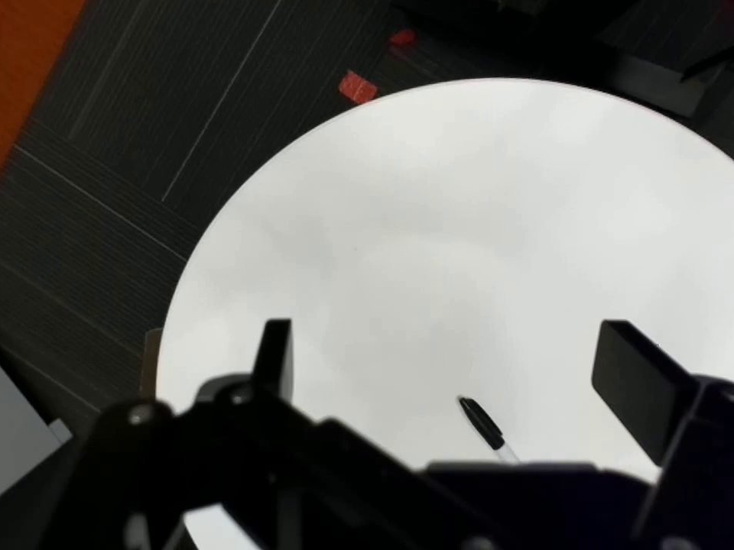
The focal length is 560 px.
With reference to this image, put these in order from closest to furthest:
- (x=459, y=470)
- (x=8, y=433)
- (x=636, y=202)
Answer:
(x=459, y=470), (x=636, y=202), (x=8, y=433)

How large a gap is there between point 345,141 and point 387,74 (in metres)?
0.72

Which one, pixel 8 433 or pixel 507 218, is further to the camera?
pixel 8 433

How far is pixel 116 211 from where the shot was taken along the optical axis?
1193mm

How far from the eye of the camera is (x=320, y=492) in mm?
85

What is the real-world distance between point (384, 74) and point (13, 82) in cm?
79.5

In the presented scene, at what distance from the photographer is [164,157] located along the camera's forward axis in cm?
117.1

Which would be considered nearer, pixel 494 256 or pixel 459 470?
pixel 459 470

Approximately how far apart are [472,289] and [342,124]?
17.8cm

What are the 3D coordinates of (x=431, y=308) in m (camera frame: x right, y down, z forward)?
(0.056, 0.029, 0.494)

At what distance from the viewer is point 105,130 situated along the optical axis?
3.840 feet

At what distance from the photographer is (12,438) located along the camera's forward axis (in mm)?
1136

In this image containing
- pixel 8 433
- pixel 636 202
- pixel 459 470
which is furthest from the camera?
pixel 8 433

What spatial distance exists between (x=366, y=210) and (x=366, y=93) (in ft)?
2.38

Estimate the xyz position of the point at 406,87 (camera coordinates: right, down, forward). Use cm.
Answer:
(7.8, -37.5, 112.8)

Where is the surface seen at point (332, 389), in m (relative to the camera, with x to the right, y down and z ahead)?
(-0.032, 0.106, 0.513)

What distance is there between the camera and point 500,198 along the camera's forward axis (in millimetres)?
473

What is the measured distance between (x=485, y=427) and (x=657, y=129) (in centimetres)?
28.5

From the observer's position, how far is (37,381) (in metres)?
1.27

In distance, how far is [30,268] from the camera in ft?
4.01

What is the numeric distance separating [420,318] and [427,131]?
6.31 inches

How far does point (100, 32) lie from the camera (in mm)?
1141

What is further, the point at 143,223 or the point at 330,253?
the point at 143,223
